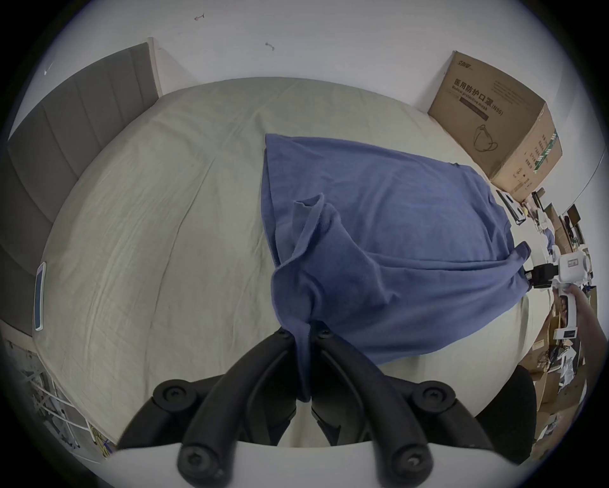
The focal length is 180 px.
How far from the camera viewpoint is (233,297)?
16.1 cm

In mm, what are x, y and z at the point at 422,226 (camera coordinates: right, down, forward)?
(170, -26, 224)

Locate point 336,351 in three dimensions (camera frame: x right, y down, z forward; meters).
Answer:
(0.014, 0.047, 0.070)

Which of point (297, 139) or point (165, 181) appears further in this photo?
point (297, 139)

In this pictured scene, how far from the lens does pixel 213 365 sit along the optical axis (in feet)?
0.42

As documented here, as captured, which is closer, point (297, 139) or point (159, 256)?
point (159, 256)

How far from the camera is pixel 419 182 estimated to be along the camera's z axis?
27.6 centimetres

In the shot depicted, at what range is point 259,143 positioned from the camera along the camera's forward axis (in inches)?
10.89

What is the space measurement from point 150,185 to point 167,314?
0.706ft

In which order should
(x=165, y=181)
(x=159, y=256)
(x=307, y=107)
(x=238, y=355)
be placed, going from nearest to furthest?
1. (x=238, y=355)
2. (x=159, y=256)
3. (x=165, y=181)
4. (x=307, y=107)

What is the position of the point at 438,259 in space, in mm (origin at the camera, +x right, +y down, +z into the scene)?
(181, 20, 201)

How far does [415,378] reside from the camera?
5.59 inches

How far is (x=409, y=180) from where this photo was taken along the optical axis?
27.3cm

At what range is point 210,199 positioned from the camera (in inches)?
8.26

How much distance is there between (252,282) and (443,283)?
0.23 m

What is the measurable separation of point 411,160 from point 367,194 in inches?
7.34

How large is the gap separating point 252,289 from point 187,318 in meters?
0.07

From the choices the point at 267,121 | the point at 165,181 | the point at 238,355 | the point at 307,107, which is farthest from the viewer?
the point at 307,107

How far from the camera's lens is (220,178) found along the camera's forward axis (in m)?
0.23

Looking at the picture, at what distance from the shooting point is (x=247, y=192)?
0.22 metres

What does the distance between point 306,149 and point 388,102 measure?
0.69 metres

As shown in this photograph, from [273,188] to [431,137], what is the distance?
612 mm

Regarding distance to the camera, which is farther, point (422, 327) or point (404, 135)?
point (404, 135)
